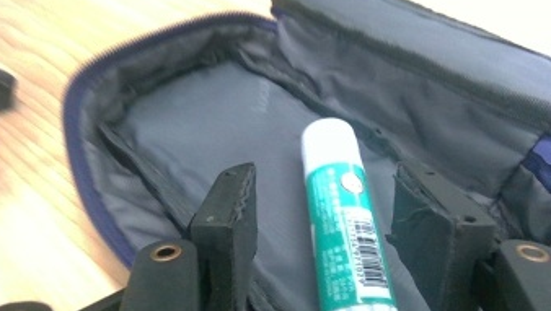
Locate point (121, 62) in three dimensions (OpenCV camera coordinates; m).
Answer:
(-0.077, -0.047, 0.186)

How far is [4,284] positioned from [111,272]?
0.05 metres

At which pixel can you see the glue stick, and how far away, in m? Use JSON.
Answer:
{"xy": [351, 236], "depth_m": 0.114}

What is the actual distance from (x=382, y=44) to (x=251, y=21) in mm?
85

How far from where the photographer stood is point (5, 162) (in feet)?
0.67

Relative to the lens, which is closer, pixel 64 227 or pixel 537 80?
pixel 537 80

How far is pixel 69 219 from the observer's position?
175 mm

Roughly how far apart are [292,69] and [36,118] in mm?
159

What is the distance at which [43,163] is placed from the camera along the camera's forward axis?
20.0 centimetres

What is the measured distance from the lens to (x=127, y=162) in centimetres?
17.3

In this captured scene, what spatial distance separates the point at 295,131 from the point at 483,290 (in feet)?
0.43

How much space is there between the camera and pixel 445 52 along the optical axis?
6.64 inches

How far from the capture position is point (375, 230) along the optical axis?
0.12 metres

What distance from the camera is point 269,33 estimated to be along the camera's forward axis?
22.2 centimetres

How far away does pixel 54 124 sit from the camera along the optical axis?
0.22 m

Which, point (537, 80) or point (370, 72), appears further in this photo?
point (370, 72)

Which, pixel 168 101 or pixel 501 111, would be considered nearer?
pixel 501 111

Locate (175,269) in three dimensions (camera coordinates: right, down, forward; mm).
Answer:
(-17, 20, 62)
